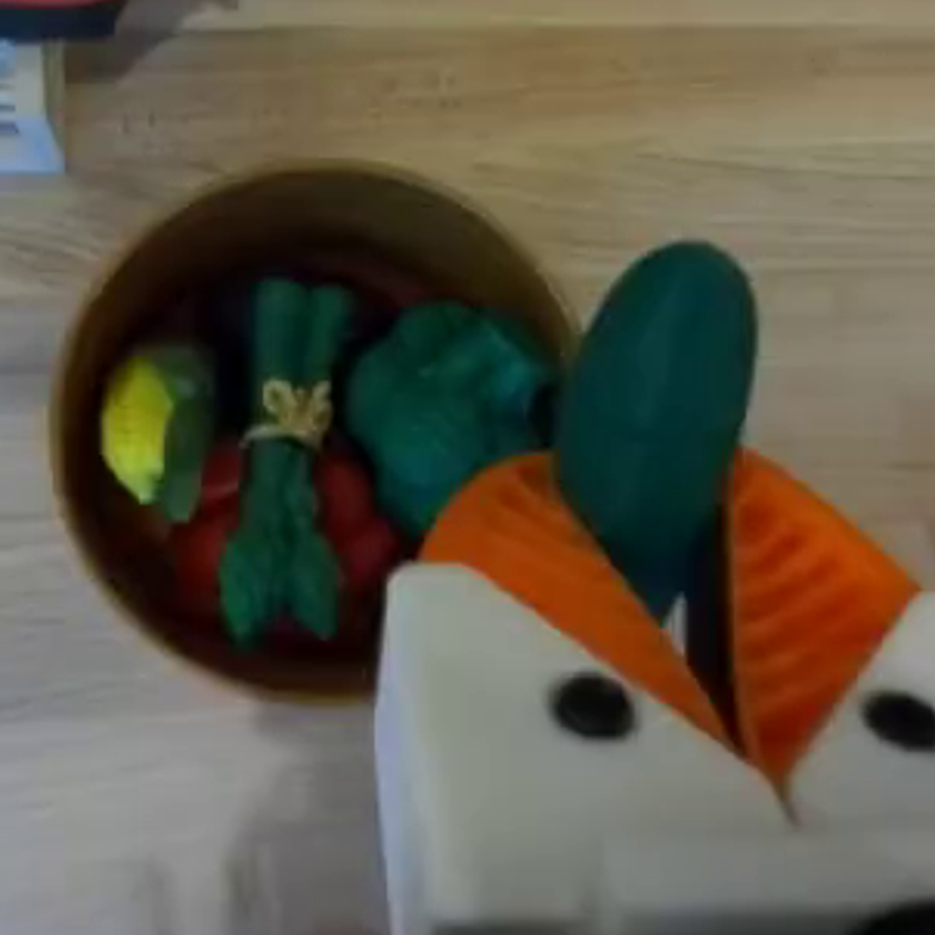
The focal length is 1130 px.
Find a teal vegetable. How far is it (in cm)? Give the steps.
Location: (447, 382)
Opposite edges: (369, 456), (529, 338)
Size in the image = sqrt((529 - 369)^2 + (456 - 338)^2) = 199 px
True size: about 5.2 cm
Distance from the camera = focal length * true size / size in the image = 1130 * 5.2 / 199 = 29.5 cm
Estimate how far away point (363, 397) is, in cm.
30.3
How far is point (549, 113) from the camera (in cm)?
40.6
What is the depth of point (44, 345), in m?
0.373
